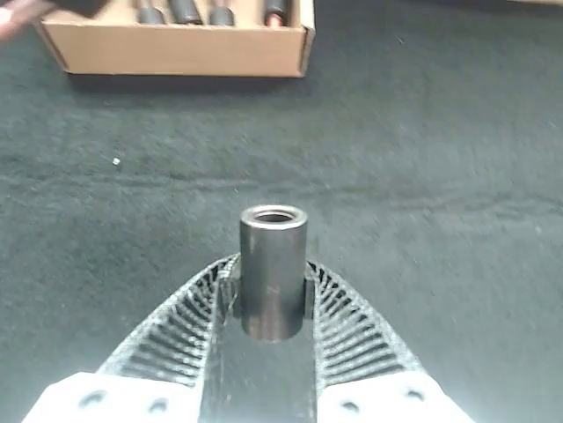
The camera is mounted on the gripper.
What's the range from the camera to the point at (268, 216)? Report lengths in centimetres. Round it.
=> 12 cm or so.
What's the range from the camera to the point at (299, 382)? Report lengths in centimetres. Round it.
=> 19 cm or so.
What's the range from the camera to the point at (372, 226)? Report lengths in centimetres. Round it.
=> 23 cm or so.
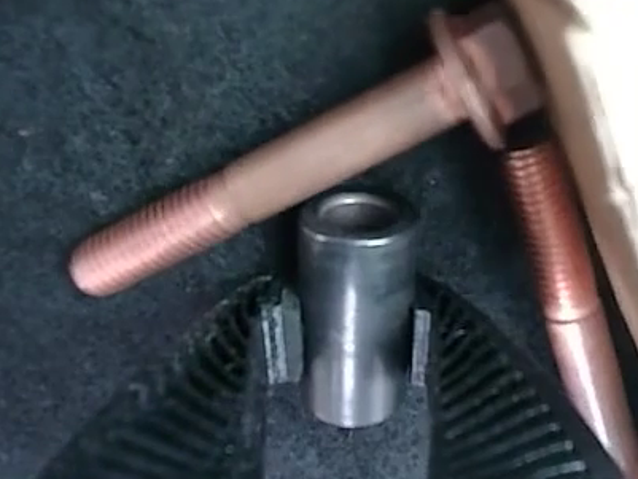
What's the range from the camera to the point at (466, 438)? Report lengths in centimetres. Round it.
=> 9 cm or so.
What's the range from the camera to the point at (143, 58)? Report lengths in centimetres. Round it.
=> 12 cm or so.
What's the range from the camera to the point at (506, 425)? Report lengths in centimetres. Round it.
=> 9 cm or so.
